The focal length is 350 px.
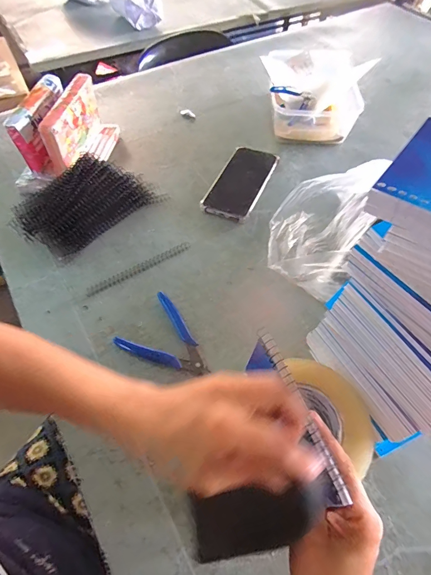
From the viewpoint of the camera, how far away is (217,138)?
2.266 feet

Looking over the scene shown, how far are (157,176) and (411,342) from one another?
0.48 m

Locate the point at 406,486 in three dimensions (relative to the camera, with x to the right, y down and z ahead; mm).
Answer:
(189, 197, 348)

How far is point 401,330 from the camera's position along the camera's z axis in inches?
11.78

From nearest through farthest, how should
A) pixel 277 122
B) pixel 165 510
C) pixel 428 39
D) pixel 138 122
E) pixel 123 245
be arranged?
pixel 165 510
pixel 123 245
pixel 277 122
pixel 138 122
pixel 428 39

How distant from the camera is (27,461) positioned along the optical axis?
1.656 feet

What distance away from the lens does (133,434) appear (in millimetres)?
226

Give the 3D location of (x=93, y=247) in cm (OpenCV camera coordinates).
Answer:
(-18.6, -6.1, 53.4)

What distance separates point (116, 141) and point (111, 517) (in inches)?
24.36

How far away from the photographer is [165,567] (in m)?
0.32

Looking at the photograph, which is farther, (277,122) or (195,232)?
(277,122)

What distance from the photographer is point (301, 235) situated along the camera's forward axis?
0.51 metres

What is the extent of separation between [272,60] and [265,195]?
332mm

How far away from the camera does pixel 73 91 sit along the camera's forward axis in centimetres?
58.0

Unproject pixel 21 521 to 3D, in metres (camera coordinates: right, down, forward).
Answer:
(-0.229, 0.276, 0.416)

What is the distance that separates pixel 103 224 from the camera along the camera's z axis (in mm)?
544

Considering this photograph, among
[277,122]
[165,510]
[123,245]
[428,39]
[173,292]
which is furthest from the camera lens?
[428,39]

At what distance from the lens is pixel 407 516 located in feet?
1.09

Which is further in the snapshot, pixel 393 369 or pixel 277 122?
pixel 277 122

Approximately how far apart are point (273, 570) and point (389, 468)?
15.0cm

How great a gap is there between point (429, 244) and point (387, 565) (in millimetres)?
293

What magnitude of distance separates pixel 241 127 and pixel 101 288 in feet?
1.46

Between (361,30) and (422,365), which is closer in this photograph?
(422,365)
